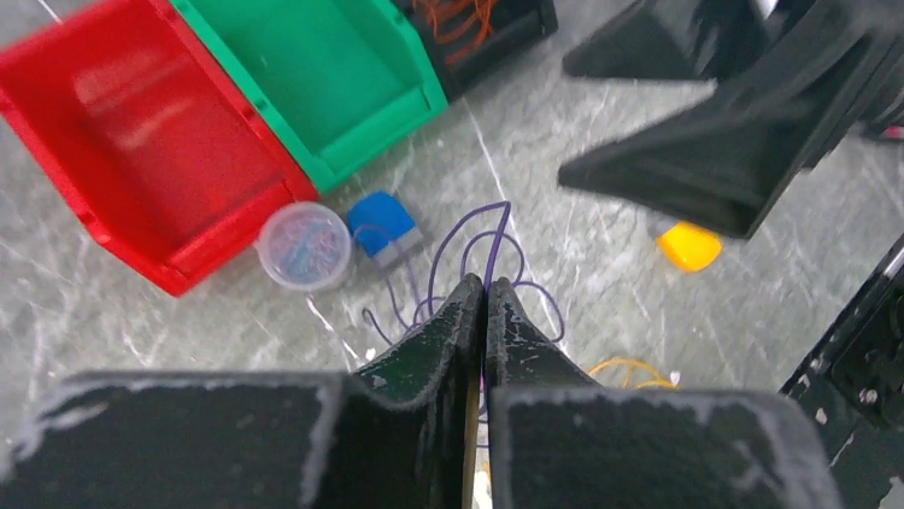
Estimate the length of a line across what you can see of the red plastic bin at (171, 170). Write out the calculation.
Actual size ≈ 18.3 cm
Edge pixels: (60, 24), (235, 254)
Apparent size = sqrt((235 - 60)^2 + (254 - 24)^2) = 289 px
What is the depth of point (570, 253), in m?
0.435
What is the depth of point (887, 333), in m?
0.448
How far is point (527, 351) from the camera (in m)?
0.089
